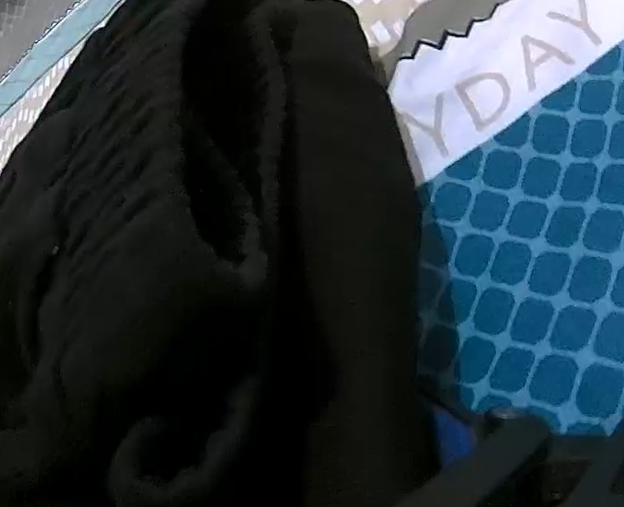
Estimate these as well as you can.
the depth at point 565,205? Roughly 13.5 cm.
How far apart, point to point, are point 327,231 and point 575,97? Roughly 7.5 cm.
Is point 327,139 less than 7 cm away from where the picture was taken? No.
